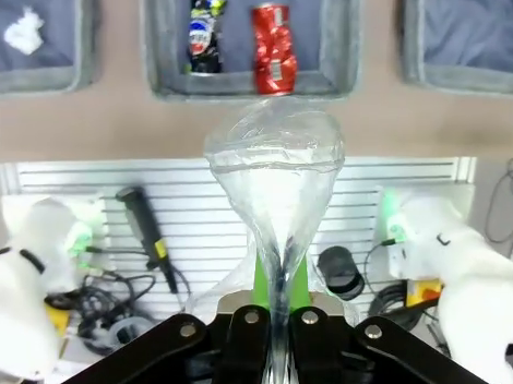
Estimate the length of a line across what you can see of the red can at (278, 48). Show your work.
True size ≈ 5.0 cm
Edge pixels: (255, 49), (293, 48)
Size in pixels = √((293 − 255)² + (49 − 48)²) = 38 px
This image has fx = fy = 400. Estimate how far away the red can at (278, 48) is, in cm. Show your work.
Depth = focal length × true size ÷ size in pixels = 400 × 5.0 ÷ 38 = 52.6 cm
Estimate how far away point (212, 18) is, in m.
0.498
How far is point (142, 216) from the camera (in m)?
0.761
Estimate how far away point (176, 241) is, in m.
0.827
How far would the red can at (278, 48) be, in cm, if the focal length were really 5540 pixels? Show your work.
Depth = focal length × true size ÷ size in pixels = 5540 × 5.0 ÷ 38 = 728.9 cm
